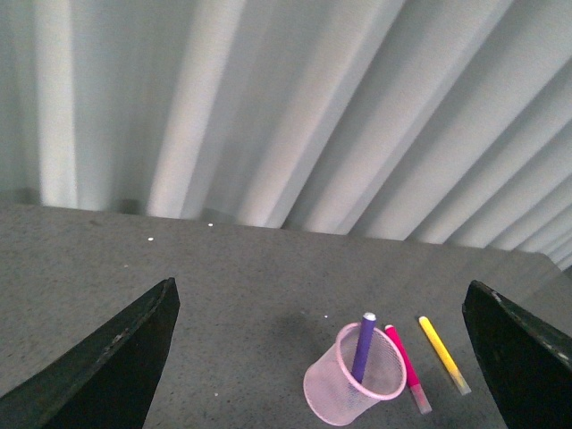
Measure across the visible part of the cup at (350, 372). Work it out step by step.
Real size ≈ 12.9 cm
Edge pixels: (306, 398), (396, 347)
Size in pixels = √((396 - 306)² + (398 - 347)²) = 103 px
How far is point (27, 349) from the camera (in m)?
0.36
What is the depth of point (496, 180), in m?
0.74
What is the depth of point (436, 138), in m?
0.64
